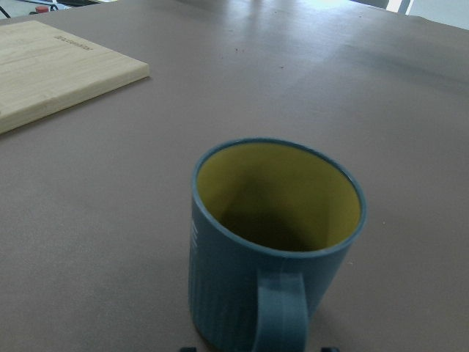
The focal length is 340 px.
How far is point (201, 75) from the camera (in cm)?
48.9
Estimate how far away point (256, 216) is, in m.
0.212
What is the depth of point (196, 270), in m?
0.167
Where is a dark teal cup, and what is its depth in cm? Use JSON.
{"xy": [279, 212], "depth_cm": 20.7}
